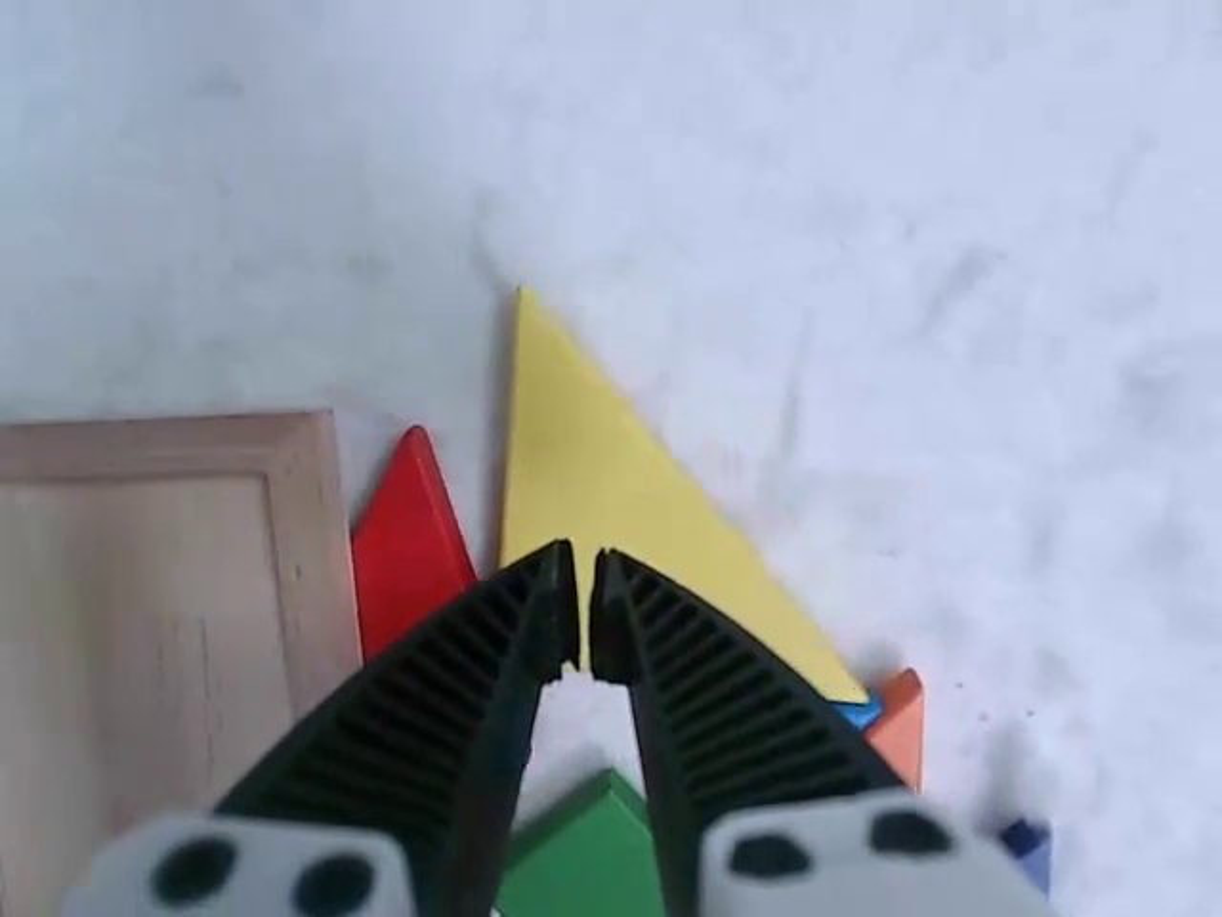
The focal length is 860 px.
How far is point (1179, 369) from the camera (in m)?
0.153
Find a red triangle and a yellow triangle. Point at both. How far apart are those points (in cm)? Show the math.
Red triangle: at (409, 553), depth ≈ 15.8 cm
Yellow triangle: at (592, 482), depth ≈ 15.4 cm
Gap across the image ≈ 3.6 cm
Depth gap = 15.8 − 15.4 = 0.4 cm
Distance = √(gap across the image² + depth gap²) = √(3.6² + 0.4²) = 3.6 cm
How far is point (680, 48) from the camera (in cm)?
15.2
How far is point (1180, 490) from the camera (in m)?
0.156
